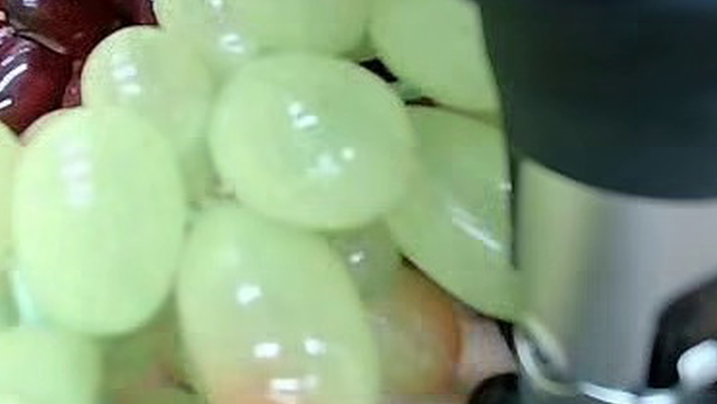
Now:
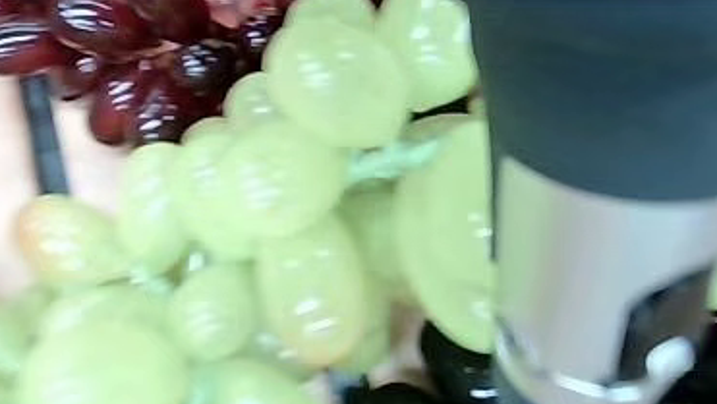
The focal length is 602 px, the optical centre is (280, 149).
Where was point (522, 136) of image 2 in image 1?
on the gripper
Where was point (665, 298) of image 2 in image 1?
on the gripper
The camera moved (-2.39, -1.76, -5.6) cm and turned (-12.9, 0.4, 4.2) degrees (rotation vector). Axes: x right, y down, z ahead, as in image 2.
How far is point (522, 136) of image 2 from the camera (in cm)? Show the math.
In image 1: it moves with the camera, so can't triangulate
Estimated depth ≈ 6.1 cm
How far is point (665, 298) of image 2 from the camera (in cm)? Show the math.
In image 1: it moves with the camera, so can't triangulate
Estimated depth ≈ 6.5 cm
